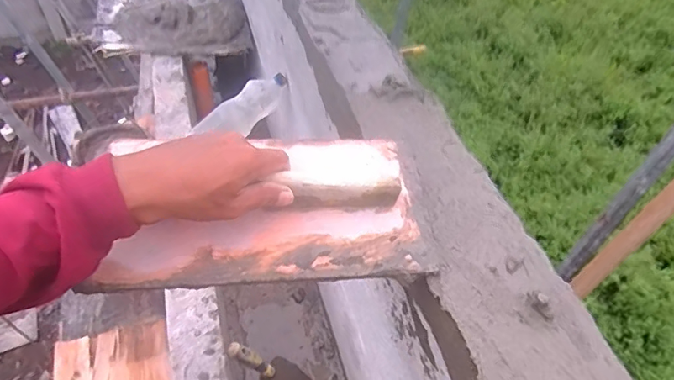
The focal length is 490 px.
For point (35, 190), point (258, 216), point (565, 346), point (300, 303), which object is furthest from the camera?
point (300, 303)

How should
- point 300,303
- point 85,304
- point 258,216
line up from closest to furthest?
point 258,216
point 300,303
point 85,304

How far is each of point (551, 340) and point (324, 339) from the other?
796 mm

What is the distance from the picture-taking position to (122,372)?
144.8 centimetres

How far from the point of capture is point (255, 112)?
115.7cm

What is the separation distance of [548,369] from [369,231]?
195 millimetres

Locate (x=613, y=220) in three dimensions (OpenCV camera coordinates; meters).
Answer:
(0.658, 0.073, 1.158)

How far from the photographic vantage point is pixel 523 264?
478mm

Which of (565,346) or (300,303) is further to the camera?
(300,303)

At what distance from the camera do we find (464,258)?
0.479m

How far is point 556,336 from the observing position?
42.6 centimetres

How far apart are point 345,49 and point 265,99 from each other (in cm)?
44.1

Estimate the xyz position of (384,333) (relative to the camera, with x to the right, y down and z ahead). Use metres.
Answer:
(0.069, 0.207, 0.702)

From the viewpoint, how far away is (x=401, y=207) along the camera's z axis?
497 millimetres

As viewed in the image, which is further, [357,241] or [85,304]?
[85,304]

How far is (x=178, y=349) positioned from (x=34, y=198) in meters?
0.562

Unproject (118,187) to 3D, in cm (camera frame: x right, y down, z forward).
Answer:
(-16.3, -0.2, 36.2)

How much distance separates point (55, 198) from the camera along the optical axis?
1.115 feet

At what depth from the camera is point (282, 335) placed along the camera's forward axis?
1167 mm

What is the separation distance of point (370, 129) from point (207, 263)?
0.909 feet

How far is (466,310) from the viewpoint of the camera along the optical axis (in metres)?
0.440

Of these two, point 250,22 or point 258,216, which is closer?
point 258,216

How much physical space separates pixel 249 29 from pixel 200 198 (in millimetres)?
1423
